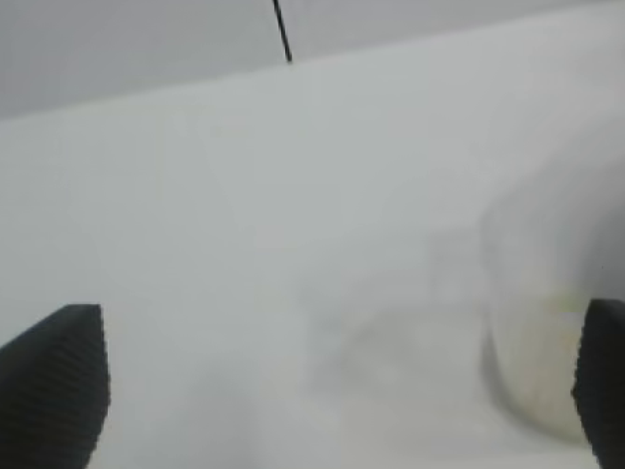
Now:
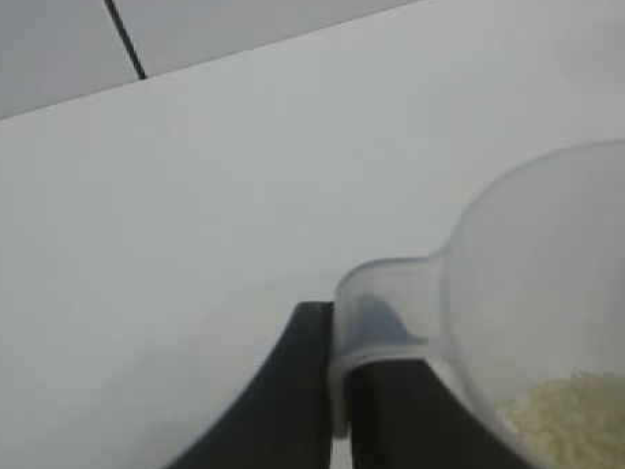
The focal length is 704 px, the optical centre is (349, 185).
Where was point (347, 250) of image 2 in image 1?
[424, 149]
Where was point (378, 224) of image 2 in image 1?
[445, 136]
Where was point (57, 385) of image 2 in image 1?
[249, 209]
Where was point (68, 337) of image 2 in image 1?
[252, 186]
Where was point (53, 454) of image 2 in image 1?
[251, 240]
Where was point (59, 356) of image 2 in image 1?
[248, 195]
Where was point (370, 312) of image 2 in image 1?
on the gripper
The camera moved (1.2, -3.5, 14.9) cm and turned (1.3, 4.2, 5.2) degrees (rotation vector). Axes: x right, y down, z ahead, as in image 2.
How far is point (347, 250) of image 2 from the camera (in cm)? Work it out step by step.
Match in image 1: (424, 149)
Lens distortion: small
Corrected for the turn = (424, 149) rotated by (-1.3, -4.2, -5.2) degrees = (369, 161)
Parallax in y = 161 − 250 = -89 px
Pixels from centre = 161 − 185 = -24 px
Depth = (focal length × move down − pixels from centre × move ahead) / parallax = (704 × (-3.5) − (-24) × 14.9) / (-89) = (-2464 − (-357.6)) / (-89) = -2106.4 / (-89) = 23.7 cm
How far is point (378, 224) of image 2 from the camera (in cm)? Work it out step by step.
Match in image 1: (445, 136)
Lens distortion: small
Corrected for the turn = (445, 136) rotated by (-1.3, -4.2, -5.2) degrees = (389, 146)
Parallax in y = 146 − 224 = -78 px
Pixels from centre = 146 − 185 = -39 px
Depth = (focal length × move down − pixels from centre × move ahead) / parallax = (704 × (-3.5) − (-39) × 14.9) / (-78) = (-2464 − (-581.1)) / (-78) = -1882.9 / (-78) = 24.1 cm
